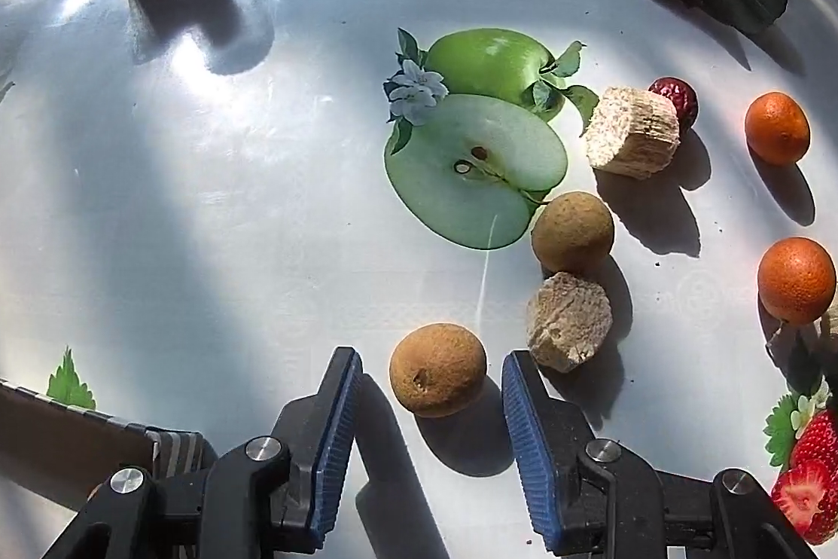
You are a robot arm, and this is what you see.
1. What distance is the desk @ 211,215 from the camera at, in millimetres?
138 mm
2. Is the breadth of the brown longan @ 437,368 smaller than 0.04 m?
yes
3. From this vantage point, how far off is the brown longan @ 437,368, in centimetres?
10.9 cm
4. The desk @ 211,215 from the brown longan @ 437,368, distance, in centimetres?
8.8 cm
